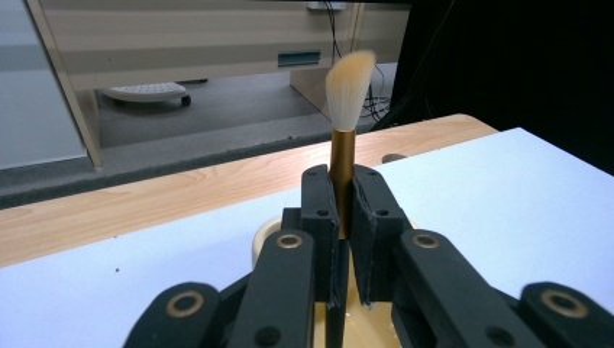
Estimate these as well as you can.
nearer the camera? pixel (x=16, y=318) or pixel (x=355, y=113)
Answer in a sentence. I'd say pixel (x=355, y=113).
From where this photo was taken, how far away is pixel (x=409, y=105) (millimeters)? Answer in a sentence. The depth is 1414 mm.
pixel (x=191, y=28) further than 550 mm from cam yes
Give me the direct distance from pixel (x=16, y=318) to pixel (x=65, y=55). I need it in millimeters. Tell me briefly. Around 1110 mm.
i need the depth for pixel (x=532, y=99)
I need it in millimeters. Answer in a sentence. The depth is 1172 mm.
